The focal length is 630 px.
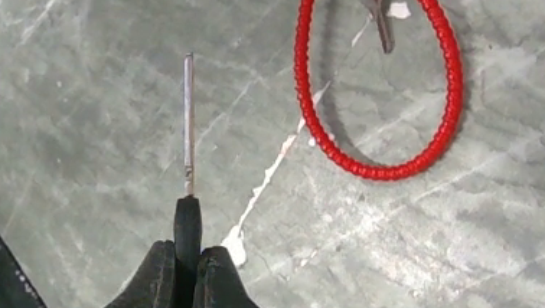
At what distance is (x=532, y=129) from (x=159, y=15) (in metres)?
0.18

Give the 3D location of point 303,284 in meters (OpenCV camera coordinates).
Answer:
(0.012, 0.055, 0.262)

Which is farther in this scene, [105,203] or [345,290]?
[105,203]

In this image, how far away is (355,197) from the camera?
0.25 meters

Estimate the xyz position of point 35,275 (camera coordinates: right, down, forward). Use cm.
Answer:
(-14.8, 7.6, 37.7)

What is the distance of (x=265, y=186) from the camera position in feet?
0.89

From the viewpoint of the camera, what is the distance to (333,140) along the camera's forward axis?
0.830 feet

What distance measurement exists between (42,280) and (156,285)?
0.967 ft

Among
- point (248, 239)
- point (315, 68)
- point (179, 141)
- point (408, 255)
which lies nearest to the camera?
point (408, 255)

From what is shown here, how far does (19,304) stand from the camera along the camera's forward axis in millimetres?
386

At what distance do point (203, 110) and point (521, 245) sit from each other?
14.9 cm

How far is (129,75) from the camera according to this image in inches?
12.70

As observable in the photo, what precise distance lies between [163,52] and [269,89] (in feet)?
0.22

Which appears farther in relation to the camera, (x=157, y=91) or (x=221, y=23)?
(x=157, y=91)

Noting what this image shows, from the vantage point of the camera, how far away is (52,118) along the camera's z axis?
0.36 metres

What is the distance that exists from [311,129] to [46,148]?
0.19m

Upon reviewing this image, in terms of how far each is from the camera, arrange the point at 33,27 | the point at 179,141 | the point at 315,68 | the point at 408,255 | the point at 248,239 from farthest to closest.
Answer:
the point at 33,27
the point at 179,141
the point at 248,239
the point at 315,68
the point at 408,255

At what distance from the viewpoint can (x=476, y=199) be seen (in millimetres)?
221

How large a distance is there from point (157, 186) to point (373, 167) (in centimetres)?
12.1

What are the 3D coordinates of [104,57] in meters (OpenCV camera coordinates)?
(-0.091, -0.052, 0.334)

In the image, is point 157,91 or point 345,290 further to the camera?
point 157,91

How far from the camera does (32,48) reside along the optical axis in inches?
14.68

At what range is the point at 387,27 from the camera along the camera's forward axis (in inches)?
9.41
